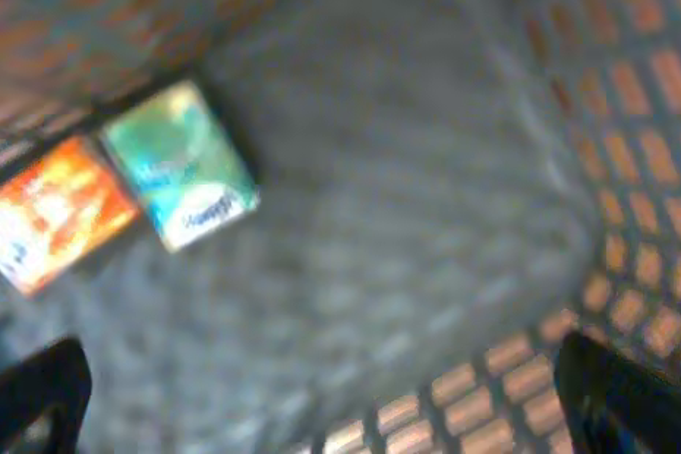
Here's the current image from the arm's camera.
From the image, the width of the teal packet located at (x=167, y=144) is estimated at 5.5 centimetres.
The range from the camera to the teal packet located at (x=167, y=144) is 24.3 centimetres.
